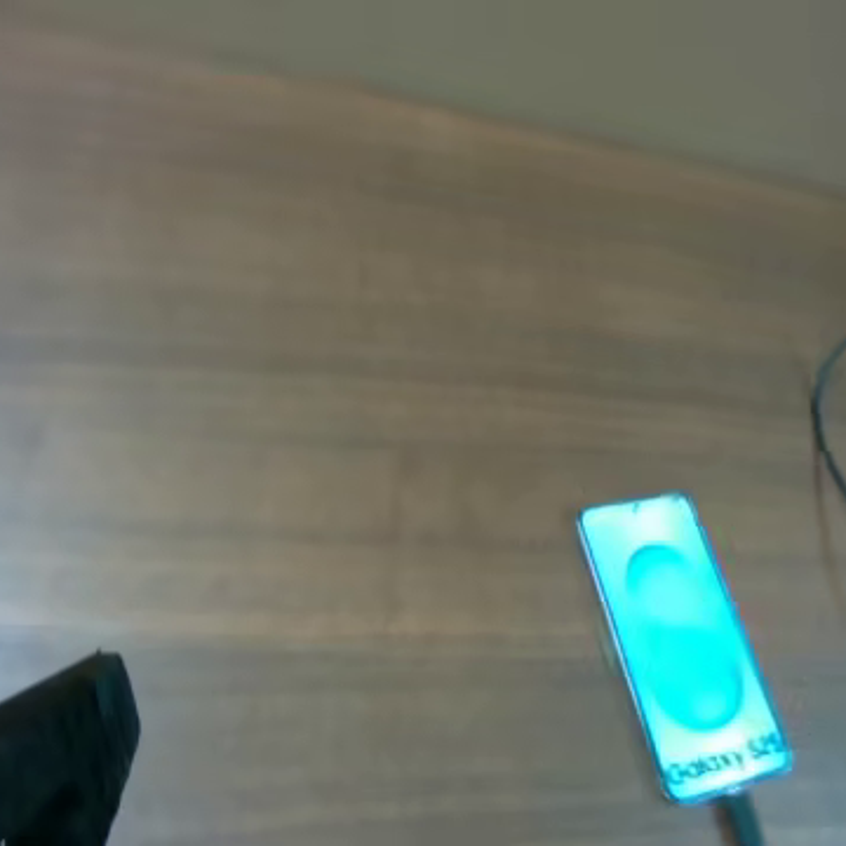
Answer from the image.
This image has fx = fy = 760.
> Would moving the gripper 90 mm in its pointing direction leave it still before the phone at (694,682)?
yes
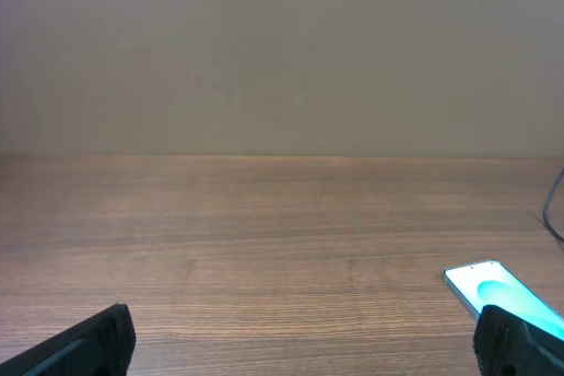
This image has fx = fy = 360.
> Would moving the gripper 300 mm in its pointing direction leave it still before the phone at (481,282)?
no
